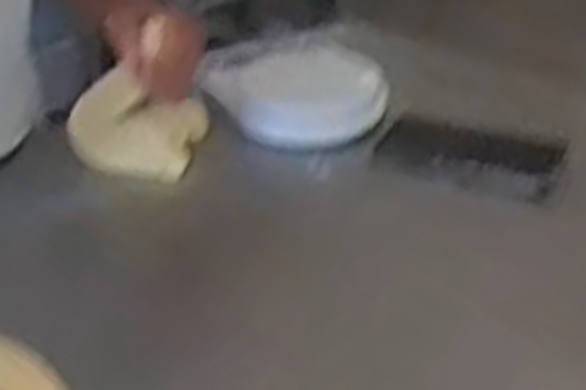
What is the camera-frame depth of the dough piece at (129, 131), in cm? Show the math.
Edge pixels: (71, 108), (191, 160)
Actual size parallel to the image plane ≈ 11.9 cm
Size in the image = √((191 - 71)² + (160 - 108)²) = 131 px
Focal length ≈ 1320 px
Distance = focal length × actual size / size in the image = 1320 × 11.9 / 131 = 119.9 cm
